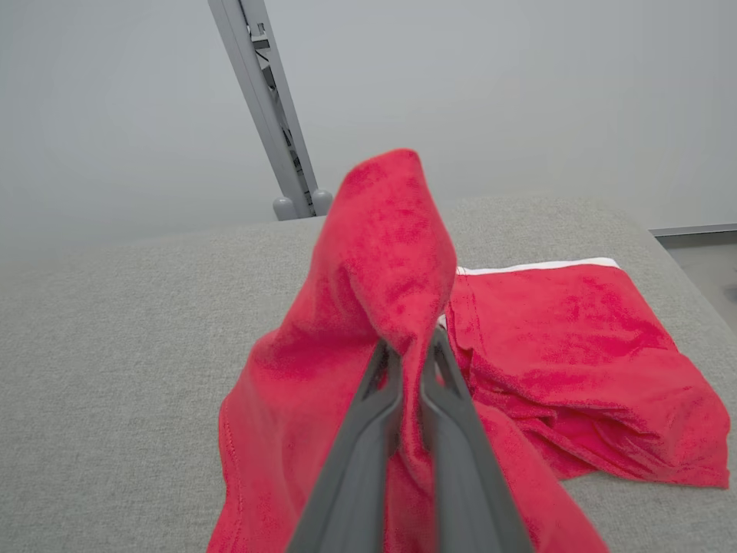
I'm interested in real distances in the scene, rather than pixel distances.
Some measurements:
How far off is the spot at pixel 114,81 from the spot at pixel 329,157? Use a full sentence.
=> The spot at pixel 329,157 and the spot at pixel 114,81 sit about 31.8 cm from each other.
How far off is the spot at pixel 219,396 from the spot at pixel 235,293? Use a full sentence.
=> The spot at pixel 235,293 and the spot at pixel 219,396 sit about 10.3 cm from each other.
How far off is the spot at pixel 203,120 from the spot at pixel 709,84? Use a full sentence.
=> The spot at pixel 709,84 and the spot at pixel 203,120 sit about 78.4 cm from each other.
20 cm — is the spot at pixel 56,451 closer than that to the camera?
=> no
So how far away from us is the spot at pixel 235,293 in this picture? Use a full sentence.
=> Judging by eye, the spot at pixel 235,293 is 34.8 cm from the camera.
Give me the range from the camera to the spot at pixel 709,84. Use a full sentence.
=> The camera depth at the spot at pixel 709,84 is 52.0 cm.
